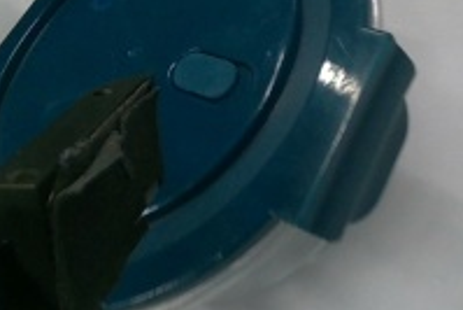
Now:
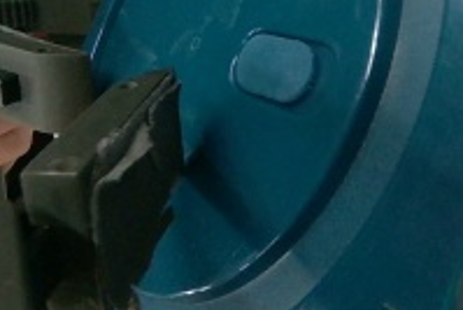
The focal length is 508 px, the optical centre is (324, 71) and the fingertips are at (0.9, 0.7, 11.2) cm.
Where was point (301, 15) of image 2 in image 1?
[230, 44]
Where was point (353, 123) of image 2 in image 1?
[258, 115]
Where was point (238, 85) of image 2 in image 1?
[174, 84]
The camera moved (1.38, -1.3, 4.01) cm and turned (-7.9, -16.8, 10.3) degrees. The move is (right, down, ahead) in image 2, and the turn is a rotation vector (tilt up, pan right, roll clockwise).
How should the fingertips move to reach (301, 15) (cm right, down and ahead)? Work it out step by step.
Match in image 1: (230, 44)
Lens distortion: small
With the camera's turn undone = (230, 44) rotated by (7.9, 16.8, -10.3) degrees = (370, -23)
Disparity in x = 370 - 301 = 69 px
Pixels from centre = 370 - 324 = 46 px
Depth = (focal length * move right - pixels from centre * move ahead) / disparity = (508 * 1.38 - 46 * 4.01) / 69 = (701.04 - 184.46) / 69 = 516.58 / 69 = 7.5 cm
Right of the camera = (x - centre x) * depth / focal length = (301 - 324) * 7.5 / 508 = -0.3 cm
Down from the camera = (y - centre y) * depth / focal length = (15 - 71) * 7.5 / 508 = -0.8 cm
From the fingertips = (right, down, depth) - fingertips = (-0.3, -0.8, 7.5) - (0.9, 0.7, 11.2) = (-1.2, -1.5, -3.7) cm
Would the fingertips close on that exact spot? no
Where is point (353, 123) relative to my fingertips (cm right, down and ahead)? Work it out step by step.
Match in image 1: (258, 115)
Lens distortion: small
With the camera's turn undone = (258, 115) rotated by (7.9, 16.8, -10.3) degrees = (410, 42)
Disparity in y = 42 - 123 = -81 px
Pixels from centre = 42 - 71 = -29 px
Depth = (focal length * move down - pixels from centre * move ahead) / disparity = (508 * (-1.3) - (-29) * 4.01) / (-81) = (-660.4 - (-116.29)) / (-81) = -544.11 / (-81) = 6.7 cm
Right of the camera = (x - centre x) * depth / focal length = (353 - 324) * 6.7 / 508 = 0.4 cm
Down from the camera = (y - centre y) * depth / focal length = (123 - 71) * 6.7 / 508 = 0.7 cm
From the fingertips = (right, down, depth) - fingertips = (0.4, 0.7, 6.7) - (0.9, 0.7, 11.2) = (-0.5, 0.0, -4.5) cm
Would the fingertips close on that exact spot? maybe
